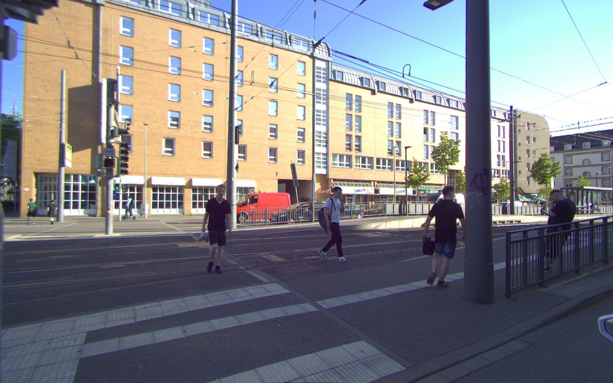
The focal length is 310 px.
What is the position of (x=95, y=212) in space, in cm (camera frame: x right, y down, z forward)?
(-1996, 170, 2938)

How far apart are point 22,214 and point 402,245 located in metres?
32.4

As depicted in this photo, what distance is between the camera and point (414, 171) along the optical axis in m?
42.0

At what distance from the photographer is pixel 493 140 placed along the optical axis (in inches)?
2401

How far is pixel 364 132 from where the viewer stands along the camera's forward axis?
45.3 metres

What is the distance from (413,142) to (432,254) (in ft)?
158

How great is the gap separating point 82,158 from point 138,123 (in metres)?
5.79

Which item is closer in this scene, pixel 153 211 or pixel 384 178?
pixel 153 211

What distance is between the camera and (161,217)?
29.0 metres

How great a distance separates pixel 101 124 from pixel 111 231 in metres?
19.6

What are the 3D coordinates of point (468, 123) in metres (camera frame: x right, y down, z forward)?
(2.29, -0.97, 4.50)

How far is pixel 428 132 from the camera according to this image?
5234 centimetres

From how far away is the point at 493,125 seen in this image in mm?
61105

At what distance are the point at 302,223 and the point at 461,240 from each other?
11.4m

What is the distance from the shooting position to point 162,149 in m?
32.4

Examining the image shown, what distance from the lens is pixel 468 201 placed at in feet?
14.7

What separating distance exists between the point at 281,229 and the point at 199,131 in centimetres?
2408

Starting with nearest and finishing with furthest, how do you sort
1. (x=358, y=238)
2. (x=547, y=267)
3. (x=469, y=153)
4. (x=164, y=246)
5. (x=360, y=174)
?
(x=469, y=153), (x=547, y=267), (x=164, y=246), (x=358, y=238), (x=360, y=174)

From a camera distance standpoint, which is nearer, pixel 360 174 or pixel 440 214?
pixel 440 214

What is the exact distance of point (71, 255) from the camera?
7981mm

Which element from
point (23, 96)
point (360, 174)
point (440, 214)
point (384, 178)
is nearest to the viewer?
point (440, 214)

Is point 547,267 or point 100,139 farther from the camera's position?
point 100,139

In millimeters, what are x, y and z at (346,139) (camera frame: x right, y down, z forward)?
(5470, -7681, 46037)
